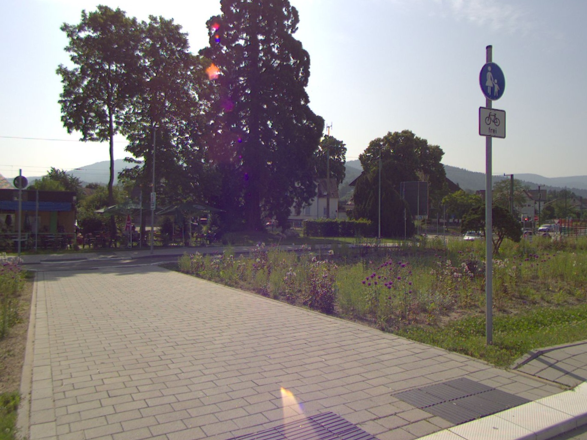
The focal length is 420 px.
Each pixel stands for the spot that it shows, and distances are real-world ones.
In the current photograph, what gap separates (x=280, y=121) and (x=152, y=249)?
22.3 meters

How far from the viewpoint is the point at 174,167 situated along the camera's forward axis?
2717 centimetres

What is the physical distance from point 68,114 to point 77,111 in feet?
2.05

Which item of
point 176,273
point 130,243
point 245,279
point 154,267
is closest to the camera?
point 245,279

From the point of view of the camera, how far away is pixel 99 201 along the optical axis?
3415 centimetres

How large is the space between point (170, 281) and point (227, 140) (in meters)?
28.4

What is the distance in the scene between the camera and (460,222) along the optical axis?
60.0 feet

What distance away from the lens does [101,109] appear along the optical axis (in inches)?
1271

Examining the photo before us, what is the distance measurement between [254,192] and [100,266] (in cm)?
2822

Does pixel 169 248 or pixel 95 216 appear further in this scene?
pixel 95 216

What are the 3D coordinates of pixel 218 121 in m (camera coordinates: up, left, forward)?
(8.74, 7.03, 38.37)

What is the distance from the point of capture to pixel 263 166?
3875 cm

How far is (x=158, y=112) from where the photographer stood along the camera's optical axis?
27103 mm

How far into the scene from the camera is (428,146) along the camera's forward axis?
269ft

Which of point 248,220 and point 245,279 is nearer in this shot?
point 245,279

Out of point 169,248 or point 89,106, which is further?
point 89,106

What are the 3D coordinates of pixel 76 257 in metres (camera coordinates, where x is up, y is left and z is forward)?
(-1.67, 9.99, 18.60)

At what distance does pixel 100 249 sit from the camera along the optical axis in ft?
69.5

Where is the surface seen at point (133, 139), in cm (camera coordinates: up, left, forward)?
(521, 1084, 2745)

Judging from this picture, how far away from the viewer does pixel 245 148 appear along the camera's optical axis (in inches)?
1494

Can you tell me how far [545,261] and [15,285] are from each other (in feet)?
44.9

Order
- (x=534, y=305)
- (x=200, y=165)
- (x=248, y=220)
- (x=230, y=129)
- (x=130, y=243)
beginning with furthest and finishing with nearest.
(x=248, y=220), (x=230, y=129), (x=200, y=165), (x=130, y=243), (x=534, y=305)

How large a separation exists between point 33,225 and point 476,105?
2840 centimetres
